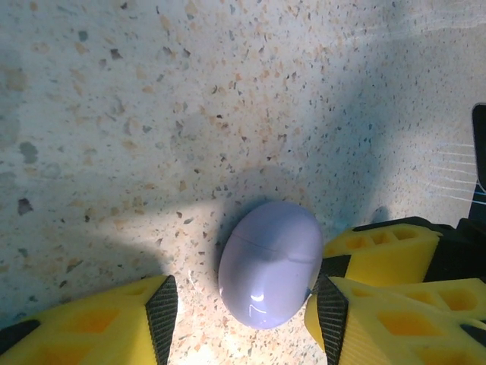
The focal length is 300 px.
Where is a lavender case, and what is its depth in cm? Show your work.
Location: (269, 262)
Edges: (238, 321), (301, 206)
Apparent size = √((301 - 238)² + (321 - 206)²) = 131 px
Actual size ≈ 4.8 cm
Distance from the camera = focal length · actual size / apparent size = 300 · 4.8 / 131 = 11.0 cm
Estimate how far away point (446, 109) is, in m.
0.293
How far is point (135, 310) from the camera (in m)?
0.067
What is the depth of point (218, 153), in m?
0.099
